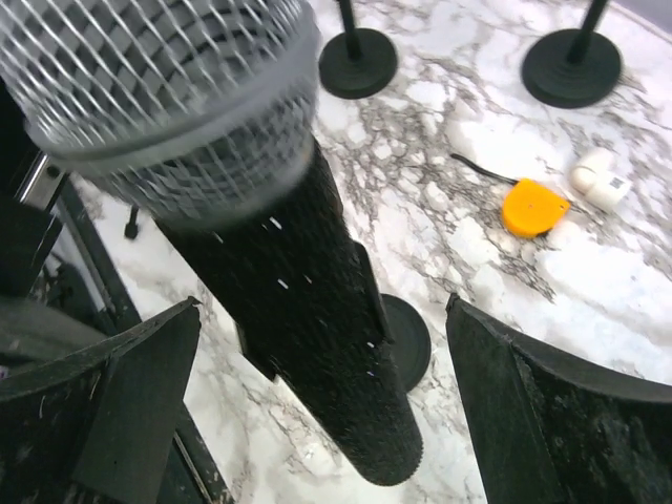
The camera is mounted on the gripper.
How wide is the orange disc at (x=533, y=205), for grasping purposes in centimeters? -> 5.6cm
